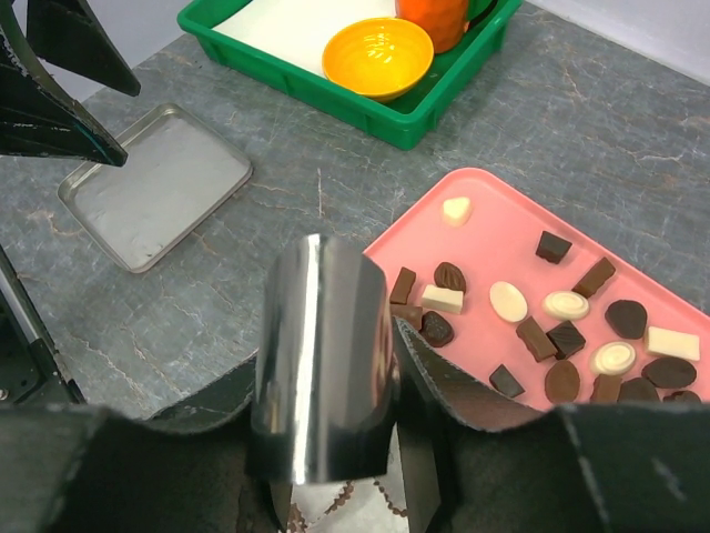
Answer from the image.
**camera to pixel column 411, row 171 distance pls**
roughly 0.474 meters

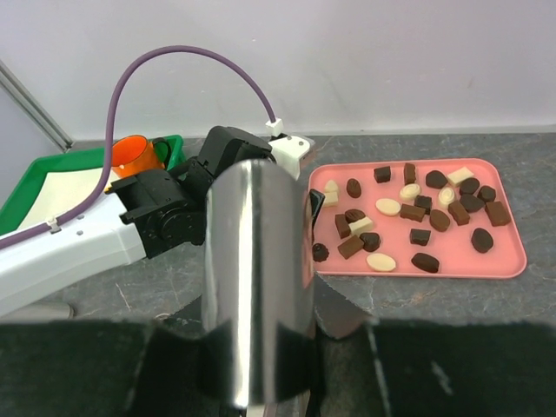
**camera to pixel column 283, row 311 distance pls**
roughly 0.072 meters

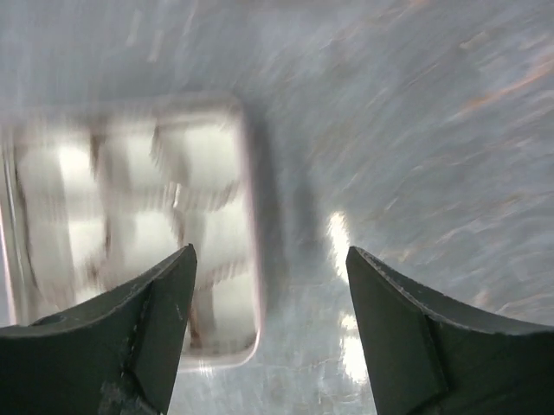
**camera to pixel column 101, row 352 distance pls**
roughly 0.069 meters

